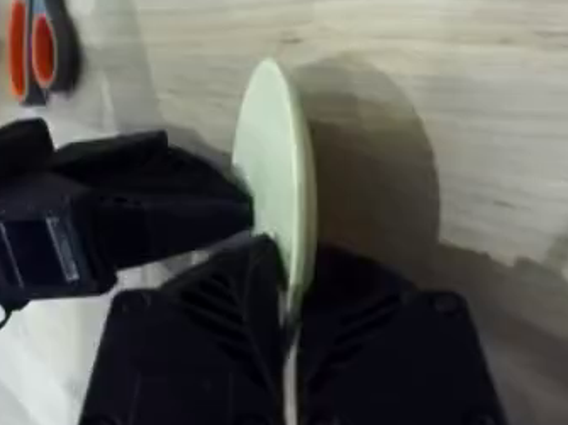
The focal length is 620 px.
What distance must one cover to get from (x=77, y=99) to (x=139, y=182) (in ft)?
0.505

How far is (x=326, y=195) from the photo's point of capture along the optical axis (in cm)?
23.7

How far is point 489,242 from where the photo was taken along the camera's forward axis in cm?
19.0

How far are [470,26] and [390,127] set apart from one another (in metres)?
0.042

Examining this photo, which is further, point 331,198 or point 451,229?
point 331,198

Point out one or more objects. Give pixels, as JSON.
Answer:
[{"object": "plate", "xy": [280, 202]}]

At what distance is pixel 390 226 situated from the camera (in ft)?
0.709

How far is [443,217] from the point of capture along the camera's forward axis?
20.1cm

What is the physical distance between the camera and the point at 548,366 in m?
0.180

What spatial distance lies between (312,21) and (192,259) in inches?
4.81

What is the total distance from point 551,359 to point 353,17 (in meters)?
0.130

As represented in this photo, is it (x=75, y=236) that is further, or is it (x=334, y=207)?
(x=334, y=207)

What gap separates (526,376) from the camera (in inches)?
7.29

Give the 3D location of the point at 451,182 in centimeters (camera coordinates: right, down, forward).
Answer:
(5.3, -1.0, 19.8)

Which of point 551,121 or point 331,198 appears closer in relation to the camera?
point 551,121

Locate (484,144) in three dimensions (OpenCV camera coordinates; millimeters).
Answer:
(61, -21, 189)

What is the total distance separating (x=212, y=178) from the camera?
250 millimetres

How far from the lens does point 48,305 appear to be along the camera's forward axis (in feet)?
1.408
